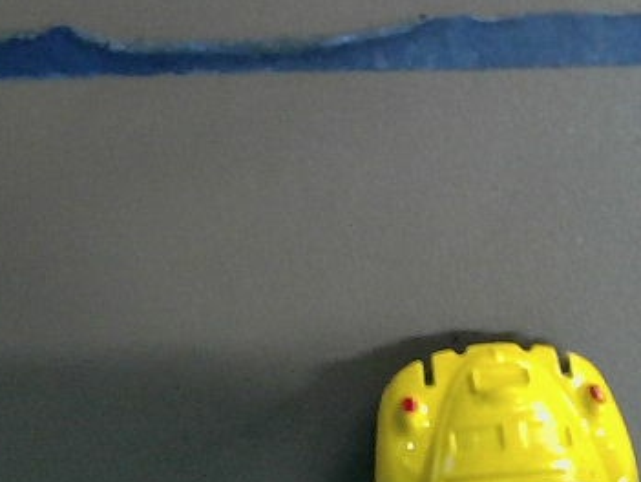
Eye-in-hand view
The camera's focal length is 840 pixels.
Depth estimate for the surface at (371, 413), please.
(1) 1065 mm (2) 574 mm (3) 167 mm (4) 309 mm
(3)
Camera distance of the surface at (545, 397)?
(1) 83 mm (2) 143 mm (3) 48 mm
(2)
What is the distance between the surface at (400, 307) and the surface at (371, 413), measured point to point?
22 mm.
